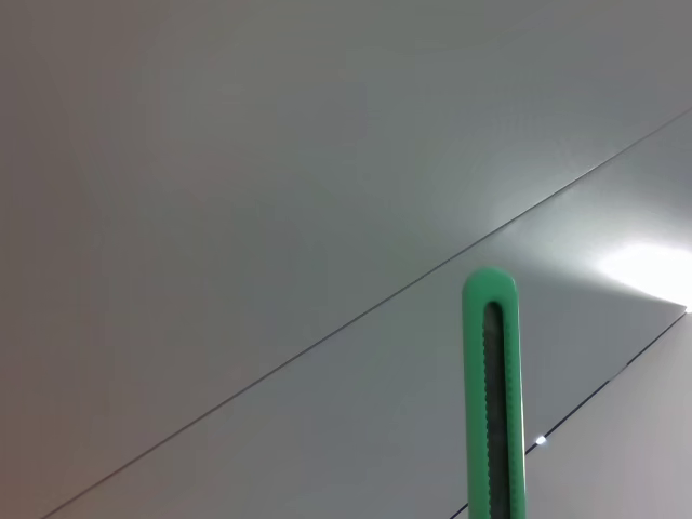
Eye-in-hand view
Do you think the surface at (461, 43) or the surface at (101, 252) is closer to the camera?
The surface at (101, 252)
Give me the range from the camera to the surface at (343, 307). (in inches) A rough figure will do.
22in
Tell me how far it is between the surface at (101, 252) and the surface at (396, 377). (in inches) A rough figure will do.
13in
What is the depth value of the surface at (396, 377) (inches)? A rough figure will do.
25in
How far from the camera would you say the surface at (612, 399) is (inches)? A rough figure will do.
34in
